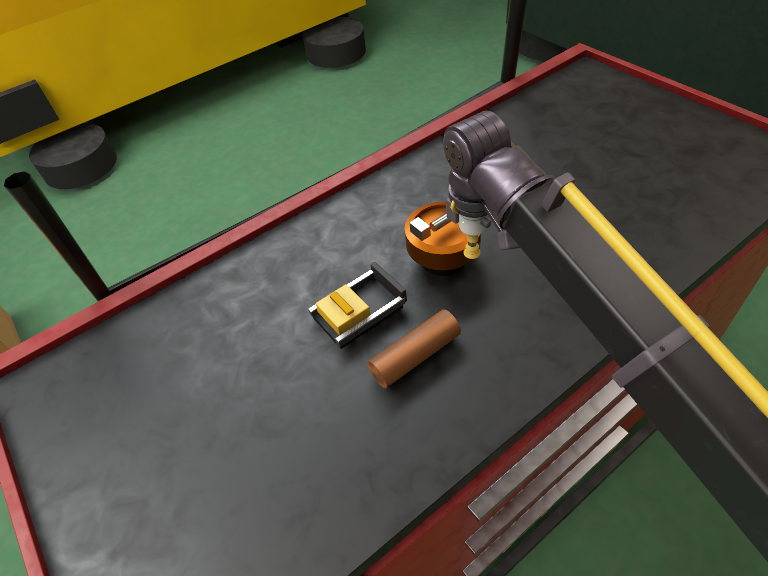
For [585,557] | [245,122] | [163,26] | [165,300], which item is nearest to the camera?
[165,300]

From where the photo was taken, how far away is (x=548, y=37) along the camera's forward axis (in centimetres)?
307.1

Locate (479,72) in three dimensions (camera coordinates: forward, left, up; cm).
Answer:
(327.9, -56.3, 127.0)

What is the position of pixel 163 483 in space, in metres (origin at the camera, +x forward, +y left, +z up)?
(0.895, 0.355, -0.315)

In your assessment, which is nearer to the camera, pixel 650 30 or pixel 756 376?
pixel 756 376

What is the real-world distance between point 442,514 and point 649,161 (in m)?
0.941

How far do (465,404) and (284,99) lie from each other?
2770mm

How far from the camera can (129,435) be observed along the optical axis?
3.138 feet

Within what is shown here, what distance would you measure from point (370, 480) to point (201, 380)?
1.214 feet

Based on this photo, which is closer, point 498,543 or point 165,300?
point 165,300

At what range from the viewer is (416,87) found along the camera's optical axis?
3232 millimetres

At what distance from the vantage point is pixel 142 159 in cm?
300.0

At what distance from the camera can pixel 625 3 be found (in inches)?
103.02

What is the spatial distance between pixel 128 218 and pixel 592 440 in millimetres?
2338

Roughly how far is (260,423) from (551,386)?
50.0cm

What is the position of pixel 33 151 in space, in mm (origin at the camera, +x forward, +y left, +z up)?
(2841, 1790, 697)

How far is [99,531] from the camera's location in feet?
2.801

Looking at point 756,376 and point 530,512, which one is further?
point 756,376

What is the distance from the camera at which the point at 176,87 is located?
11.411ft

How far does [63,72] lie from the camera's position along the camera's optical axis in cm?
268.8

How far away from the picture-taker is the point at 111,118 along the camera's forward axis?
3304 mm

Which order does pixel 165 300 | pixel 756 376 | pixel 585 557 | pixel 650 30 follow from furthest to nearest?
pixel 650 30 → pixel 756 376 → pixel 585 557 → pixel 165 300

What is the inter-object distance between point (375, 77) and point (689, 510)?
2745 millimetres
